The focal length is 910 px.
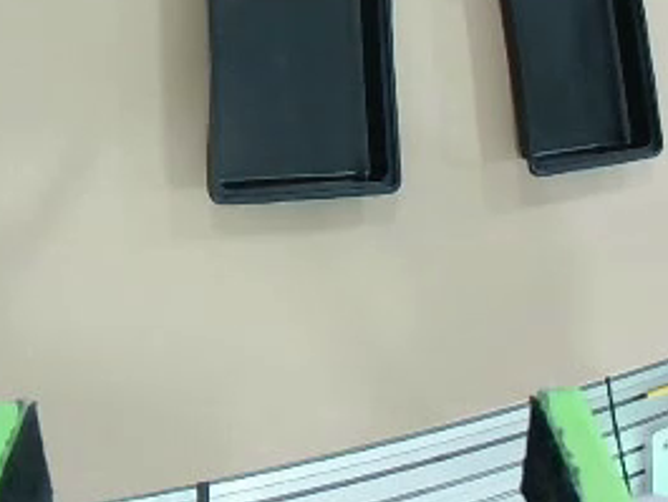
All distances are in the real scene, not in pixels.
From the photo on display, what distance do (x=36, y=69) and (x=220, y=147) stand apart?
136mm

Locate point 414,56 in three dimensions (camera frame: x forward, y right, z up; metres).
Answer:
(0.666, 0.061, 0.144)

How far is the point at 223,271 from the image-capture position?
625mm

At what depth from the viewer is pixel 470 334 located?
2.308ft

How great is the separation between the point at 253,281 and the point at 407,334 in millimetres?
129

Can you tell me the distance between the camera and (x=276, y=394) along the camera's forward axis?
64.7cm

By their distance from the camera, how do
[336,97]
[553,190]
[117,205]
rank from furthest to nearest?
[553,190] → [336,97] → [117,205]

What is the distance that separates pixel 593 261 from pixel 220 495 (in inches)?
15.03

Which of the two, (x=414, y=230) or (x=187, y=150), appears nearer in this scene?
(x=187, y=150)

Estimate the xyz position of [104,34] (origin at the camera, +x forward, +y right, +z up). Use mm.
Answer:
(579, -153, 143)

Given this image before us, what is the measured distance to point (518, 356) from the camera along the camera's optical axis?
722 millimetres

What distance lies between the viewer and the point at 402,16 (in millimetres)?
660

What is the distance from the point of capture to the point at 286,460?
0.655 metres

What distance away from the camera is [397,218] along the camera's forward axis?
0.672 meters

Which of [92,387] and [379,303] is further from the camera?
[379,303]

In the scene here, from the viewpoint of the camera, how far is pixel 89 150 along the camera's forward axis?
58.3cm

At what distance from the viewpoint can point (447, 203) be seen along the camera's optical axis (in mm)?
686

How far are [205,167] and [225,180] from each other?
16 millimetres

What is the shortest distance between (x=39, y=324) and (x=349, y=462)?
1.171 ft

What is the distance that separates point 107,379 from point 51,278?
0.079m

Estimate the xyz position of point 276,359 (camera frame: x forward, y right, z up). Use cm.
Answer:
(64.5, -4.1, -7.8)

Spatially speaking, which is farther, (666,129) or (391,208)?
(666,129)

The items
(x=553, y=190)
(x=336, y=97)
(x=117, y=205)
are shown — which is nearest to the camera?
(x=117, y=205)
